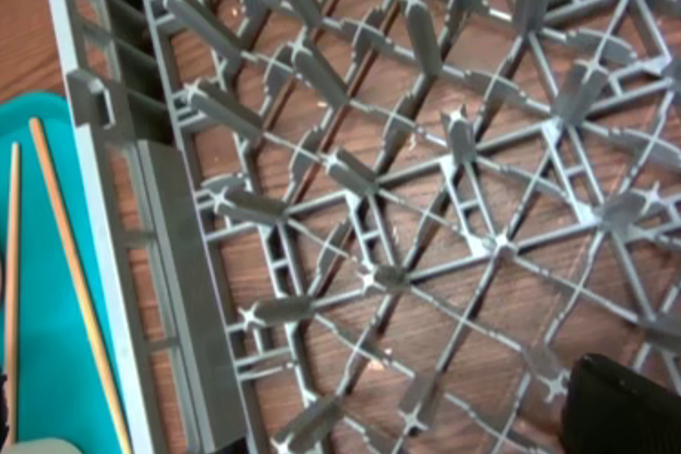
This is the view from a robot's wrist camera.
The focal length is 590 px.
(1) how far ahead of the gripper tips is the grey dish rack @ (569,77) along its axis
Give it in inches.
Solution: 6.1 inches
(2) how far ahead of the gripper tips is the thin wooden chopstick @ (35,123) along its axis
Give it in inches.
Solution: 12.2 inches
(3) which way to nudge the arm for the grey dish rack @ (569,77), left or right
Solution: right
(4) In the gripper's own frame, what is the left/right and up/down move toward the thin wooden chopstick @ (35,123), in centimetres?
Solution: left by 17.2 centimetres and down by 7.0 centimetres
